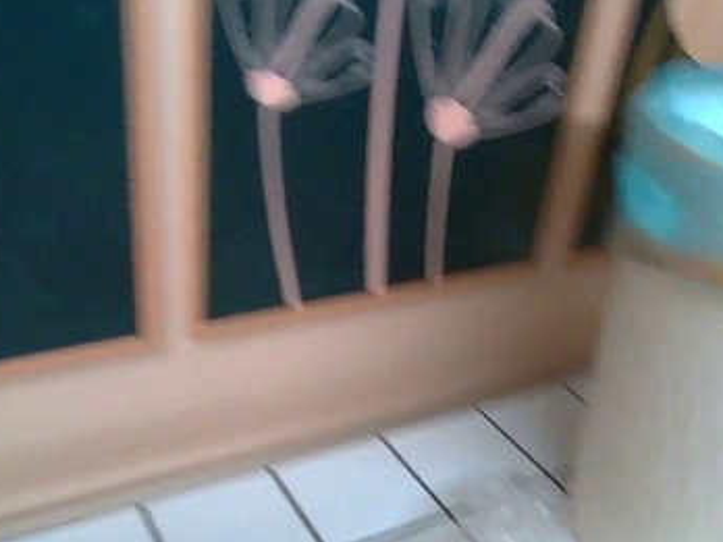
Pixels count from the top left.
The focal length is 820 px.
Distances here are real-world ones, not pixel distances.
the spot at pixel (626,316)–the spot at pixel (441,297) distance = 21.7 cm
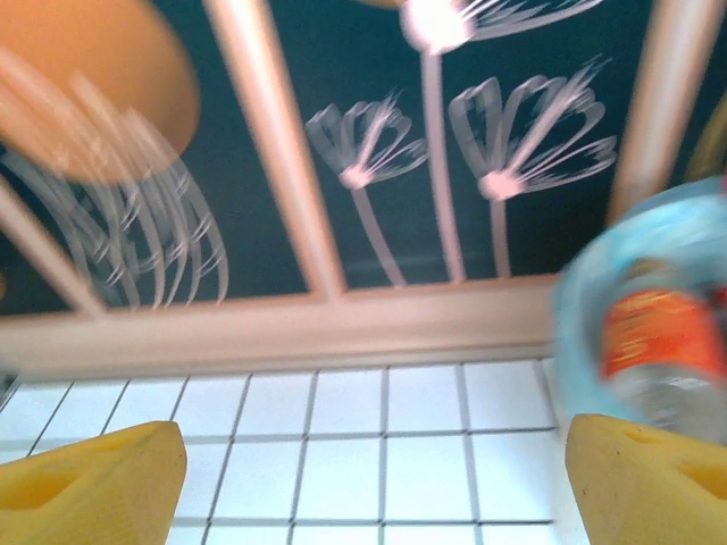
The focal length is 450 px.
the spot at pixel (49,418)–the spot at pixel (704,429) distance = 78.5 cm
